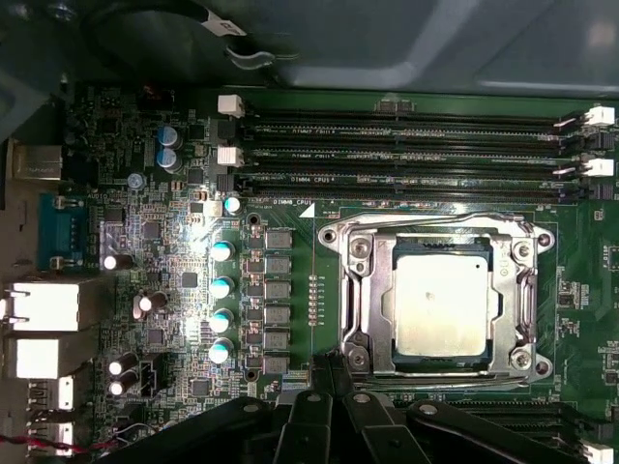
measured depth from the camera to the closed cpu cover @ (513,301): 16.0 centimetres
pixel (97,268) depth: 16.1 centimetres
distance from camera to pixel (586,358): 16.8 centimetres
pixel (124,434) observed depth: 15.3 centimetres
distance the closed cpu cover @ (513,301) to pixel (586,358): 4.7 centimetres
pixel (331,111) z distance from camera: 16.3 centimetres
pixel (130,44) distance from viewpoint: 13.0 centimetres
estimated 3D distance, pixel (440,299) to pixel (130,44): 15.0 centimetres
